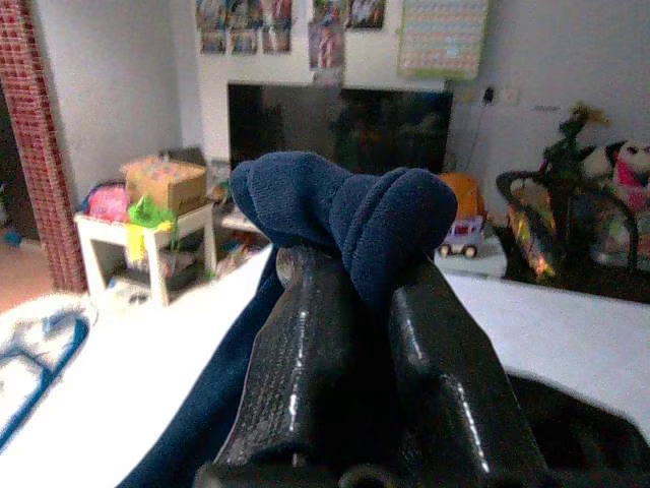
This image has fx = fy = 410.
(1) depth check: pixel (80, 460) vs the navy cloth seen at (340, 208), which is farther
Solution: That's pixel (80, 460).
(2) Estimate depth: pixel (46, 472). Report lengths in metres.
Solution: About 0.363 m.
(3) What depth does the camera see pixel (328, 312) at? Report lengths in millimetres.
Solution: The depth is 65 mm.
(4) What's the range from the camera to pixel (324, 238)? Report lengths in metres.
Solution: It's about 0.086 m away.
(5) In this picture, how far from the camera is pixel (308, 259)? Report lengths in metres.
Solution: Depth: 0.082 m.
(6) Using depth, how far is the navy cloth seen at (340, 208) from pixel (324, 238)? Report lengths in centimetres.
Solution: It comes to 1.0 cm.
